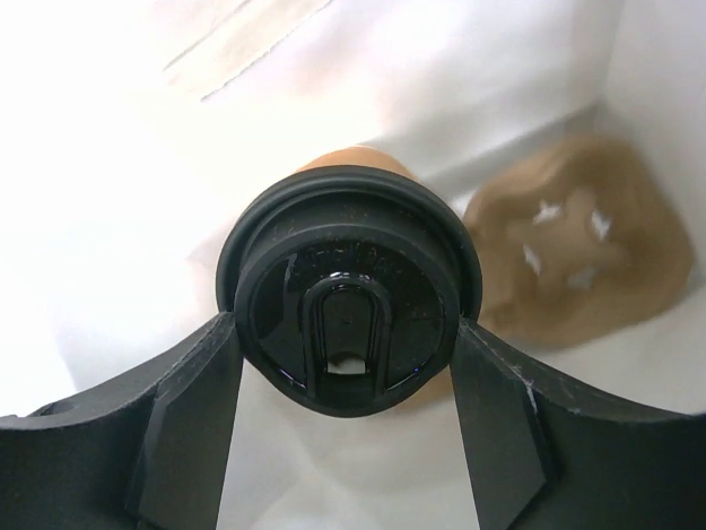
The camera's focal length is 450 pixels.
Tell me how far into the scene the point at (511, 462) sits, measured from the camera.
8.7 cm
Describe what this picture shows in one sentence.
A dark gripper holds a cup with a black plastic lid above a white surface, with a brown molded object with holes in it lying behind to the right.
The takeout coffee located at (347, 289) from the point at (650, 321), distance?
23.6 cm
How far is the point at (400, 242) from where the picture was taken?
12.3 cm
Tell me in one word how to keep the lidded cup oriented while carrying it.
Upright
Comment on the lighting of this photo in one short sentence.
The left side is very bright and washed out.
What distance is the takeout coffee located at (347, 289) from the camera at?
13.3 cm
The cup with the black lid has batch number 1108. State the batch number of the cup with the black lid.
Batch number 1108
